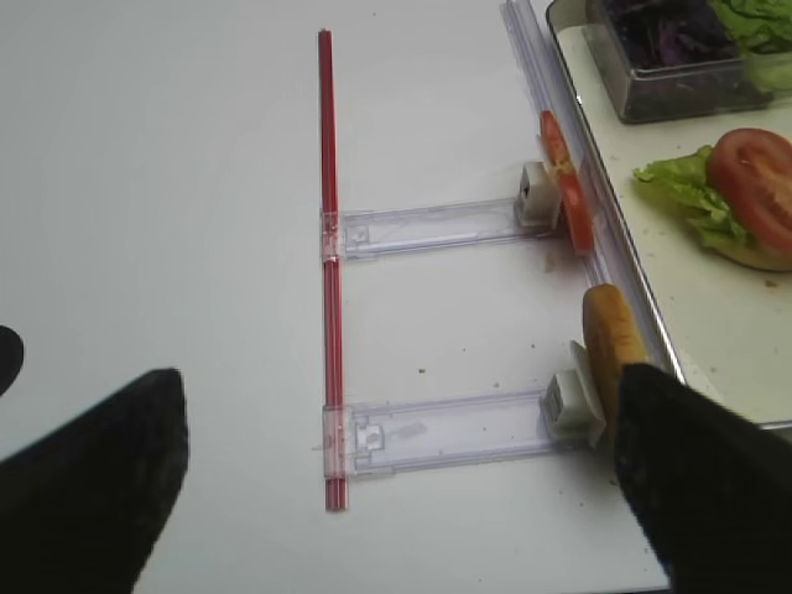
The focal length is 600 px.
Along the tool axis, the lettuce leaf at x=675, y=185 sits beyond the tool tip by 273mm.
The left/right gap between the gripper fingers and the lettuce leaf at x=675, y=185 measures 177mm to the right.
